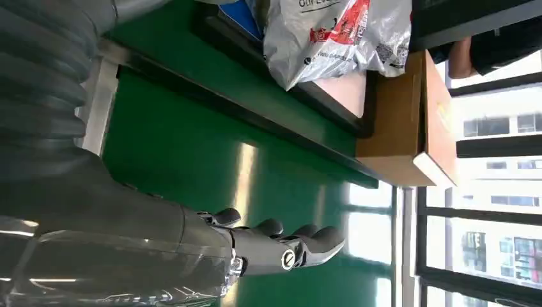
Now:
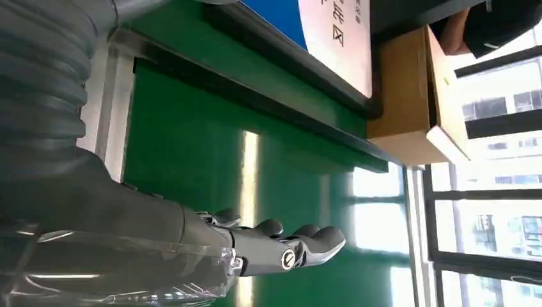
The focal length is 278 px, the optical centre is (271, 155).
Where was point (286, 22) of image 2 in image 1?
hidden
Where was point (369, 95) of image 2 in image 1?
[360, 115]
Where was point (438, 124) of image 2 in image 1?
[425, 151]
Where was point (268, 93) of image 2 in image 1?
[254, 108]
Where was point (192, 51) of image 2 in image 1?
[176, 64]
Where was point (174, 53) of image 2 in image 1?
[157, 65]
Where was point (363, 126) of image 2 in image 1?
[353, 145]
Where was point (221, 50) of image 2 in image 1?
[208, 63]
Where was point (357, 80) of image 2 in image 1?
[349, 100]
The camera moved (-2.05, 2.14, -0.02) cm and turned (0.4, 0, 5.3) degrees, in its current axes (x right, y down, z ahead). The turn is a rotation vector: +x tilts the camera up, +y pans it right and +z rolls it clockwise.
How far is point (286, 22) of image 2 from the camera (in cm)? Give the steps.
Same point in image 1: hidden, so can't triangulate
Estimated depth: about 29.6 cm
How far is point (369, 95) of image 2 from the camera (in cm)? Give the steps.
Same point in image 1: (360, 115)
Lens distortion: small
Corrected for the turn = (360, 115) rotated by (-0.4, 0, -5.3) degrees = (356, 109)
Shift in y = 109 - 95 = 14 px
Pixels from centre = 109 - 155 = -46 px
Depth = (focal length * move down - pixels from centre * move ahead) / shift = (278 * 2.14 - (-46) * (-0.02)) / 14 = (594.92 - 0.92) / 14 = 594 / 14 = 42.4 cm
